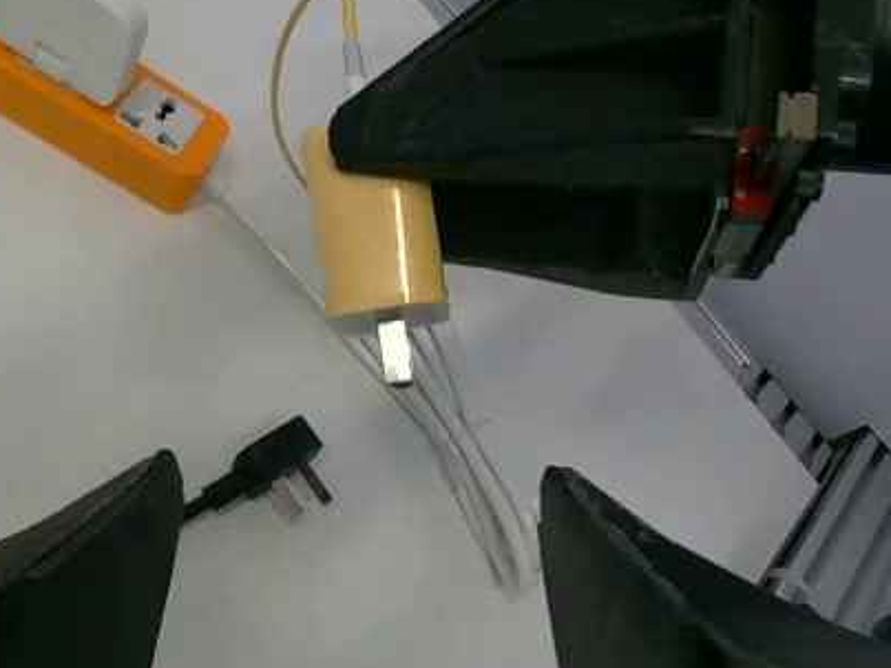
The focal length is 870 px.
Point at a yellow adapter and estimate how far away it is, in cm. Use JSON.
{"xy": [379, 239], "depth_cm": 18.1}
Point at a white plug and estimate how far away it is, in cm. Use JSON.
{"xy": [74, 21], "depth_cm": 36.1}
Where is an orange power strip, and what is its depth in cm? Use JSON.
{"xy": [158, 140], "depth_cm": 40.7}
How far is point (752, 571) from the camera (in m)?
0.51
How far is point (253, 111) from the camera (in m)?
0.49
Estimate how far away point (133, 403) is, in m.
0.38
